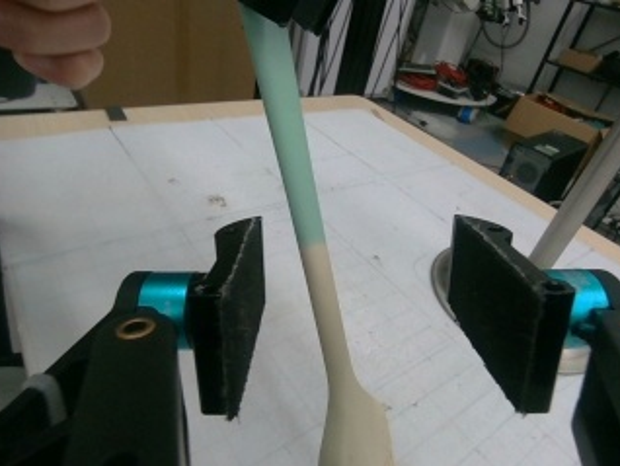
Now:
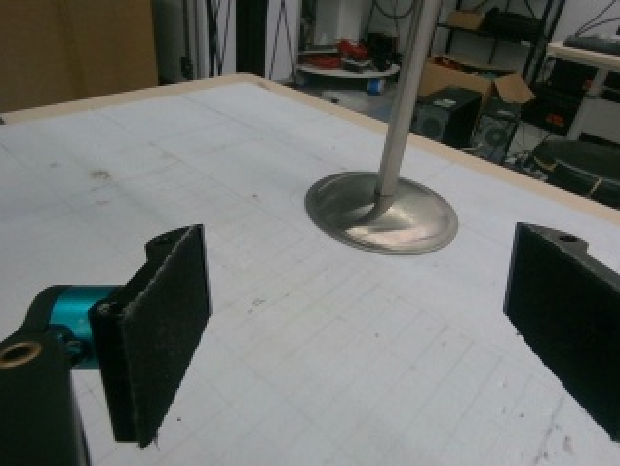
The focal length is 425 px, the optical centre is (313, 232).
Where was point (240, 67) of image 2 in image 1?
[342, 77]
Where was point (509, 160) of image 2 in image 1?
[605, 220]
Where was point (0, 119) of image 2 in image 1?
[124, 116]
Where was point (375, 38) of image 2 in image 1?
[475, 64]
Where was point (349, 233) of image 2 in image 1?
hidden
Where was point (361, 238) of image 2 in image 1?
hidden
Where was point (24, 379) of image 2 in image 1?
on the gripper
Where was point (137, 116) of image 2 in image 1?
[254, 134]
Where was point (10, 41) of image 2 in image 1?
[131, 23]
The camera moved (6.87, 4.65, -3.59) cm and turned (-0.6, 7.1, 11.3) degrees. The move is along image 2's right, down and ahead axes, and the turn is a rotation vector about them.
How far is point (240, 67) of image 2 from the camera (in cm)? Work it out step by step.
Match in image 1: (342, 77)
Lens distortion: small
Without the rotation = (342, 77) rotated by (0.6, -7.1, -11.3) degrees = (258, 74)
Parallax in x = 258 - 240 = 18 px
Pixels from centre = 258 - 313 = -55 px
Depth = (focal length × move right - pixels from centre × move ahead) / parallax = (425 × 6.87 - (-55) × (-3.59)) / 18 = (2919.75 - 197.45) / 18 = 2722.3 / 18 = 151.2 cm
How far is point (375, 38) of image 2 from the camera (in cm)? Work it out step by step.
Match in image 1: (475, 64)
Lens distortion: small
Without the rotation = (475, 64) rotated by (0.6, -7.1, -11.3) degrees = (383, 42)
Parallax in x = 383 - 375 = 8 px, too small to triangulate
Estimated depth ≈ 320.9 cm
